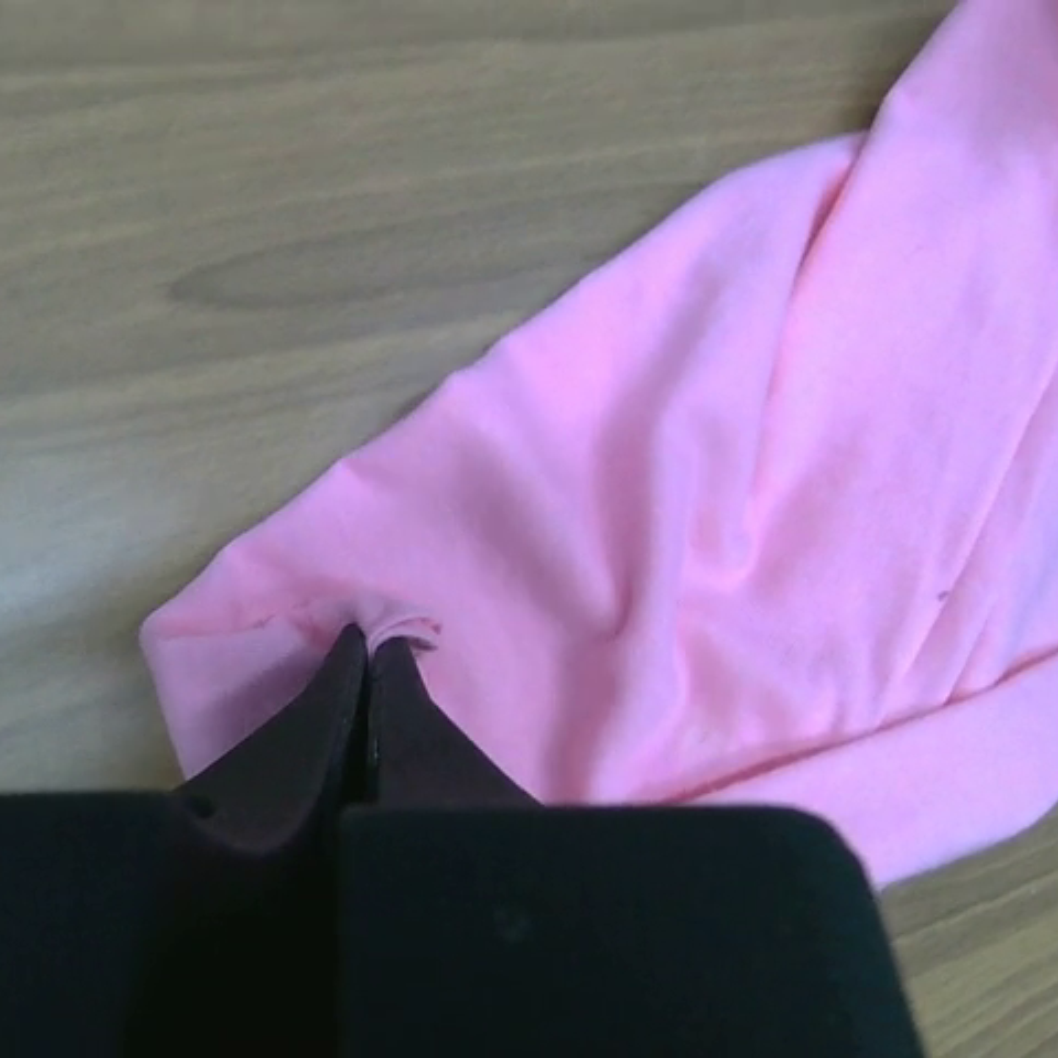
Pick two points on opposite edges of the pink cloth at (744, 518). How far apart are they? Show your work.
True span ≈ 14.1 cm
Edges: (576, 289), (984, 845)
Span in pixels = √((984 - 576)² + (845 - 289)²) = 690 px
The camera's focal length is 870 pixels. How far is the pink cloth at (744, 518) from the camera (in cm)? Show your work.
Distance = focal length × true span / span in pixels = 870 × 14.1 / 690 = 17.8 cm
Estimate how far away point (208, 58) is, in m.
0.16
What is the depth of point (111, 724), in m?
0.15
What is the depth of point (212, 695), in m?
0.15
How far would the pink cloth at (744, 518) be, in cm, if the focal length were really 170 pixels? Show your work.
Distance = focal length × true span / span in pixels = 170 × 14.1 / 690 = 3.5 cm
